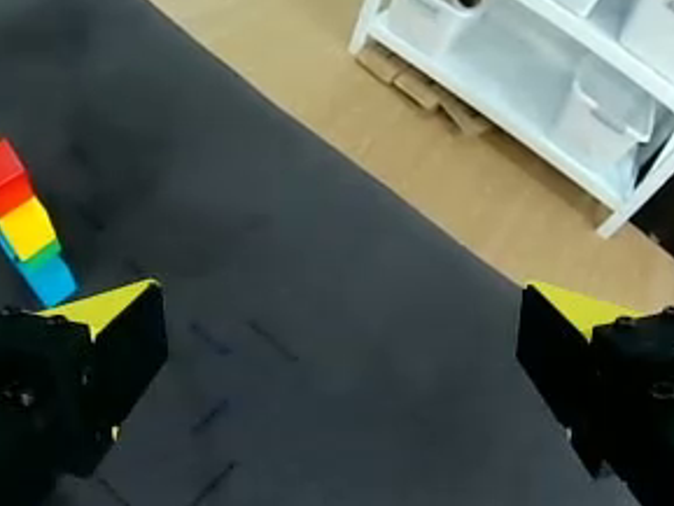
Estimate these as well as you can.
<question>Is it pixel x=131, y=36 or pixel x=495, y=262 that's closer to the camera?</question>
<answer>Should be pixel x=131, y=36.</answer>
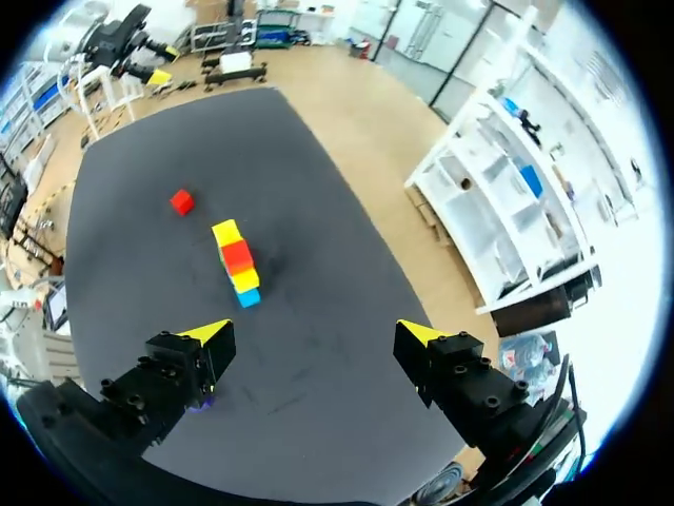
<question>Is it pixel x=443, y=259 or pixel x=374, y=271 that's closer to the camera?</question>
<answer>Should be pixel x=374, y=271.</answer>
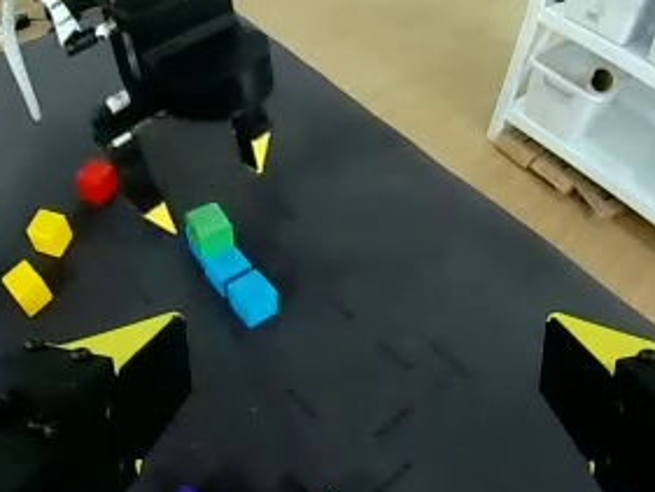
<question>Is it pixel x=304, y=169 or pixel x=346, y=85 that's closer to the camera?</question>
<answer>Should be pixel x=304, y=169.</answer>
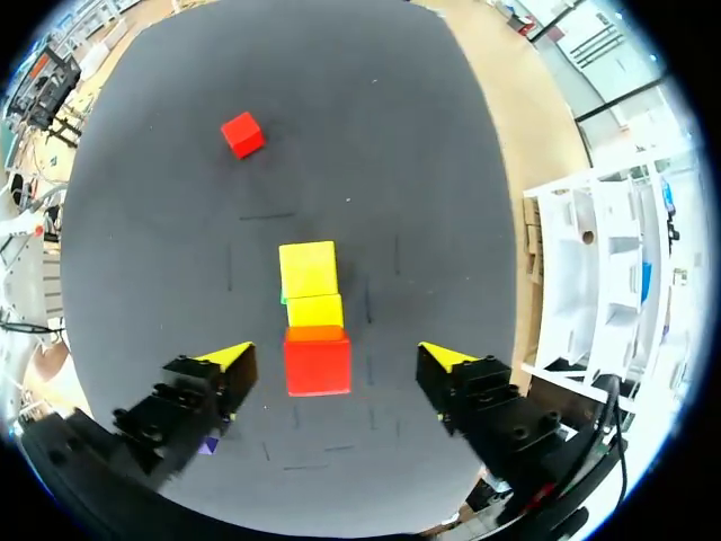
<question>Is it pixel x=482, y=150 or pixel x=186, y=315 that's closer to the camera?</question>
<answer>Should be pixel x=186, y=315.</answer>
